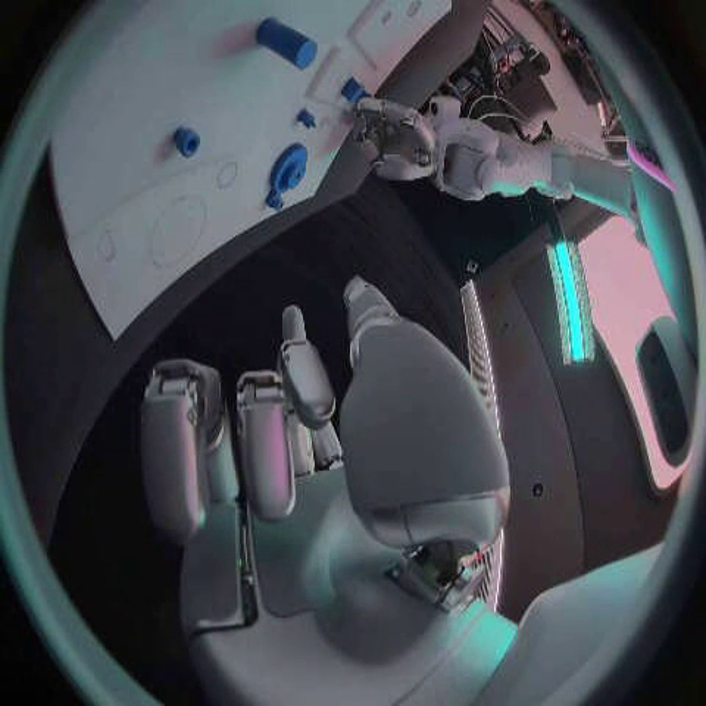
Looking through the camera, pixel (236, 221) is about 21cm away.
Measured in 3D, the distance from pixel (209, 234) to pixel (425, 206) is 249cm.
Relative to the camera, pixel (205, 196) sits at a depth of 13cm.
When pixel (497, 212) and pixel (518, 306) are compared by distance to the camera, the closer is pixel (518, 306).
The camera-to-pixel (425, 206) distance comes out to 201cm.
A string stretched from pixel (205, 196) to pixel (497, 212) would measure 282cm.
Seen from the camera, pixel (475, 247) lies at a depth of 204cm.
